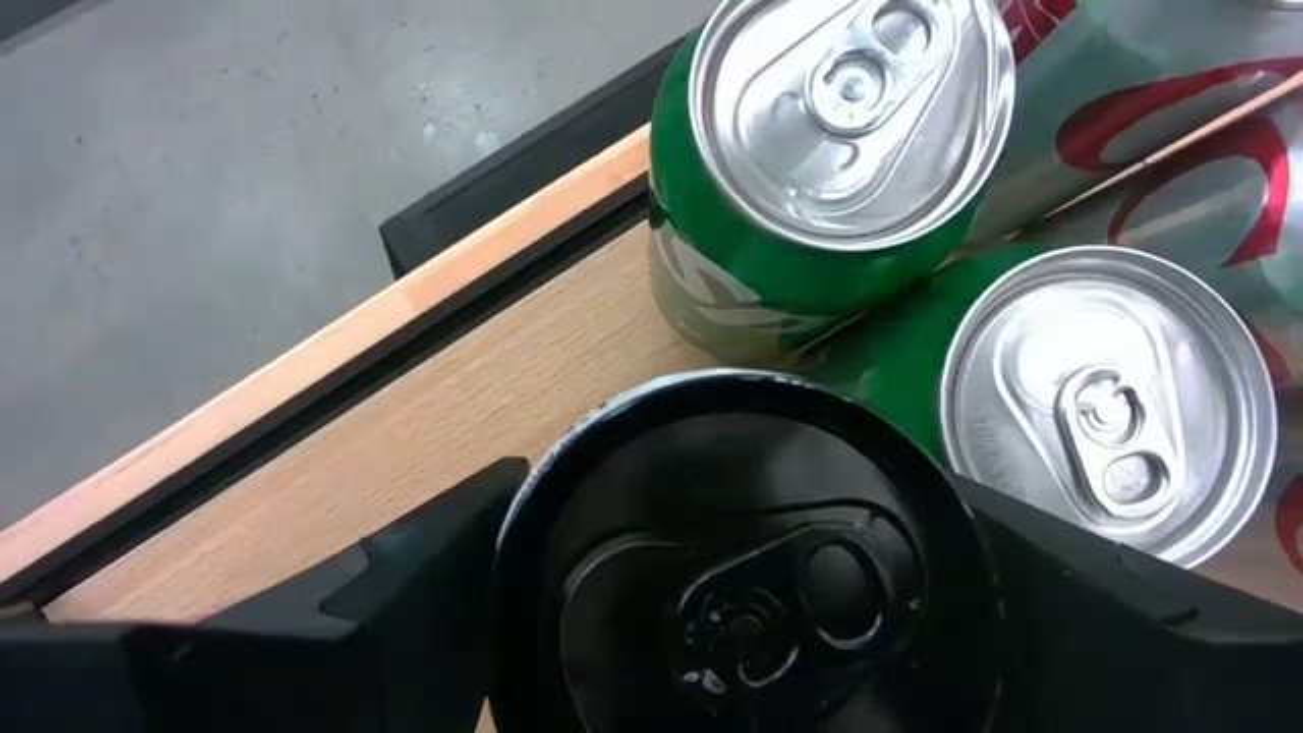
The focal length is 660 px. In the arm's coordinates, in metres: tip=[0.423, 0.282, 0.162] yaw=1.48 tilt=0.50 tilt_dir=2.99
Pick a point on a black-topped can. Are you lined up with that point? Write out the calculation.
Black-topped can: pixel (744, 581)
Going straight down, the gripper lands at: (718, 487)
Offset right in the image ~ -0.001 m
Offset up in the image ~ -0.009 m
Image right, in the arm's axes = (cos(yaw), sin(yaw)) = (cos(1.48), sin(1.48)) = (0.091, 0.996)
Image up, in the arm's axes = (-sin(yaw), cos(yaw)) = (-0.996, 0.091)
Move = offset right * image right + offset up * image up = -0.001 * (0.091, 0.996) + (-0.009) * (-0.996, 0.091) = (0.009, -0.002) m
New position = tip + move = (0.423, 0.282) + (0.009, -0.002) = (0.432, 0.280) m
Distance to move = sqrt(0.009**2 + (-0.002)**2) = 0.009 m
Lined up (within 0.02 m)? 0.009 < 0.02, so yes
